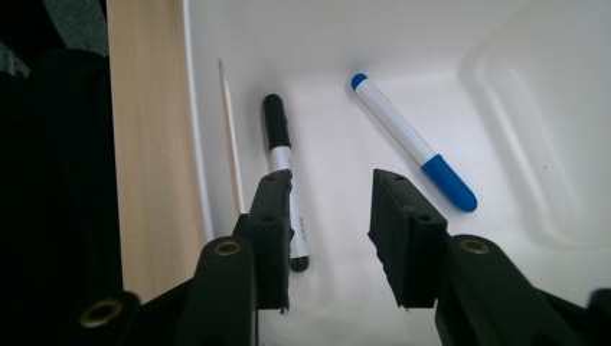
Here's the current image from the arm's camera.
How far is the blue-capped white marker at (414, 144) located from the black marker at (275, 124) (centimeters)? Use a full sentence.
The black marker at (275, 124) lies at a distance from the blue-capped white marker at (414, 144) of about 11.0cm.

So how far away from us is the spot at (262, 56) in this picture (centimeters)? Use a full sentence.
From where the picture was taken, the spot at (262, 56) is about 21.5cm away.

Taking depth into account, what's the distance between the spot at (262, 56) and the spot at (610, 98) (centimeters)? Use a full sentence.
Between the spot at (262, 56) and the spot at (610, 98), the distance is 23.5cm.

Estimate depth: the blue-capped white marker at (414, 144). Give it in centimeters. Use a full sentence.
From the viewpoint of this photo, the blue-capped white marker at (414, 144) is 24.8cm away.

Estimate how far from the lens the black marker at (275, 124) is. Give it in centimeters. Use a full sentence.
As far as I can tell, the black marker at (275, 124) is 23.2cm from the camera.

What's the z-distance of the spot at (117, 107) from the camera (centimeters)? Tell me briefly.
The camera is separated from the spot at (117, 107) by 25.7cm.

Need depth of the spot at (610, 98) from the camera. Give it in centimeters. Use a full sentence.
The range from the camera to the spot at (610, 98) is 20.9cm.

